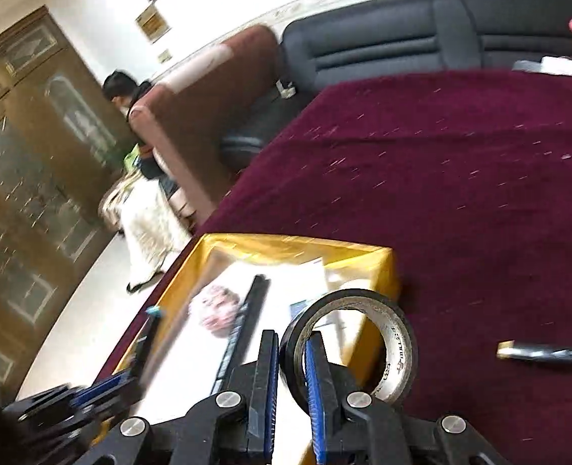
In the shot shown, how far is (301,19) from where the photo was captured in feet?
4.44

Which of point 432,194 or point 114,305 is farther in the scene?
point 114,305

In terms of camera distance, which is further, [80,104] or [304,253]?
[80,104]

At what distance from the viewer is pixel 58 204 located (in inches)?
91.13

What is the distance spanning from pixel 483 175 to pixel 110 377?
0.40 m

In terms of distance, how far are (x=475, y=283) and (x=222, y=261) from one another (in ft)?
0.87

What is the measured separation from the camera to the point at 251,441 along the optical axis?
0.207ft

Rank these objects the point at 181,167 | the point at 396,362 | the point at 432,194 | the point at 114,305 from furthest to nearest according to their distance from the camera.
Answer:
the point at 114,305
the point at 181,167
the point at 432,194
the point at 396,362

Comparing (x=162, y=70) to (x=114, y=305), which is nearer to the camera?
(x=114, y=305)

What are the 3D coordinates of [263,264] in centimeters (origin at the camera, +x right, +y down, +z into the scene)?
(-2.3, 3.3, 32.4)

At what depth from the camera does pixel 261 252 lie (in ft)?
1.02

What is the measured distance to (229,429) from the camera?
0.07m

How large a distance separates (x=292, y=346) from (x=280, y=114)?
54.16 inches

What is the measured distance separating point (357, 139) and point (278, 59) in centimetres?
135.0

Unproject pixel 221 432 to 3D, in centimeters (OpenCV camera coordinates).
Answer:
(-1.7, 5.1, 6.6)

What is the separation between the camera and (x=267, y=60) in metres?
1.53

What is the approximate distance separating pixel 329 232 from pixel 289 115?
116.5 centimetres

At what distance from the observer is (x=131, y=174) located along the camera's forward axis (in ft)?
7.39

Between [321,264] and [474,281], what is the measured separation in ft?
0.42

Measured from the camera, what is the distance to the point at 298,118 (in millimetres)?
574

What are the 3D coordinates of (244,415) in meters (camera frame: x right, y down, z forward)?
(-0.011, 0.050, 0.073)

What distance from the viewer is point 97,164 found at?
2.61 m

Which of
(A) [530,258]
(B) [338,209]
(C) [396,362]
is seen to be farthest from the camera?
(B) [338,209]
